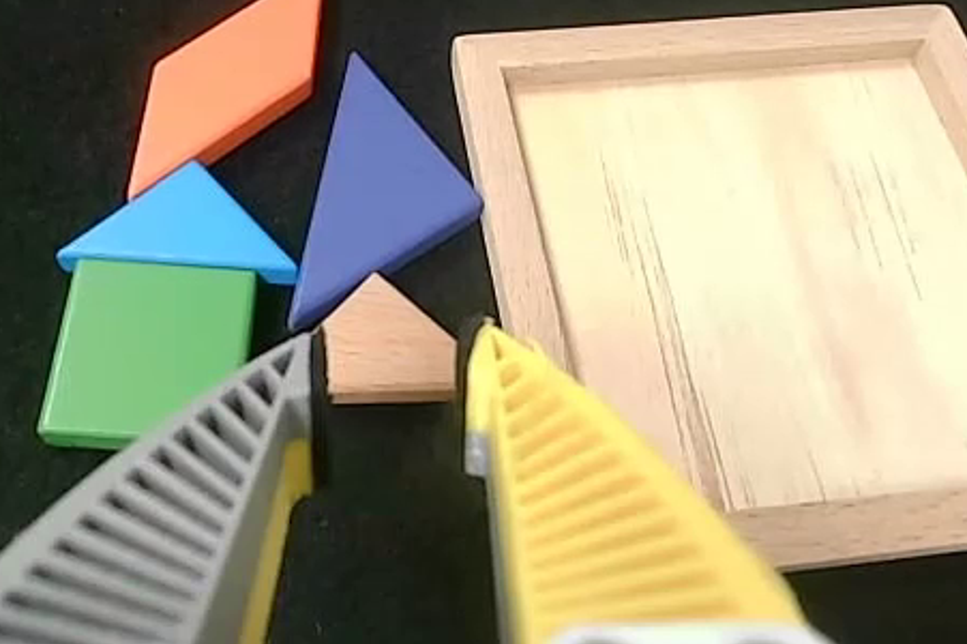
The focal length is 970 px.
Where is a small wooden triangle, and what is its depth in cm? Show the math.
Location: (382, 340)
Edges: (389, 284), (389, 402)
Span in the image = 402 − 284 = 118 px
Physical span ≈ 2.3 cm
Distance = focal length × physical span / span in the image = 970 × 2.3 / 118 = 18.9 cm
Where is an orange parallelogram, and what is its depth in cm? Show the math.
Location: (228, 71)
Edges: (197, 35), (257, 131)
Span in the image = √((257 − 197)² + (131 − 35)²) = 113 px
Physical span ≈ 2.6 cm
Distance = focal length × physical span / span in the image = 970 × 2.6 / 113 = 22.3 cm
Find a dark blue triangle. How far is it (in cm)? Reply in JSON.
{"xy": [374, 187], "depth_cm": 20.1}
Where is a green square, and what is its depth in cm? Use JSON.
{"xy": [151, 348], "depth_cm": 17.8}
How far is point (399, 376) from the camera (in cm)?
18.2
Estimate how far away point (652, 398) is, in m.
0.183
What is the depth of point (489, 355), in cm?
12.7
